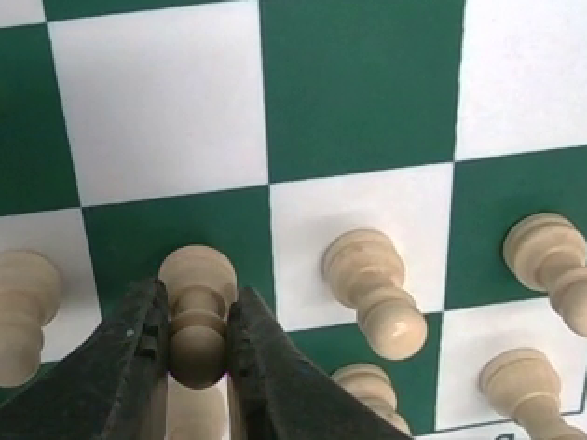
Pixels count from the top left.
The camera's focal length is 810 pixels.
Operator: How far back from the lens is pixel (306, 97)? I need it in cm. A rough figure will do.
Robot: 15cm.
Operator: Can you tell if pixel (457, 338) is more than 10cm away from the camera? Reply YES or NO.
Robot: YES.
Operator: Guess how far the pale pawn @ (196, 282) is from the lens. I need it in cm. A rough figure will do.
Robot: 15cm.
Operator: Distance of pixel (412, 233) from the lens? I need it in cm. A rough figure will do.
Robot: 17cm.
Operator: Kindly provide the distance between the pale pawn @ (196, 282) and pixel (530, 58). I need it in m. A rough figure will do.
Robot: 0.07m.
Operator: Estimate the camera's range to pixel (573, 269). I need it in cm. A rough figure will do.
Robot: 16cm.
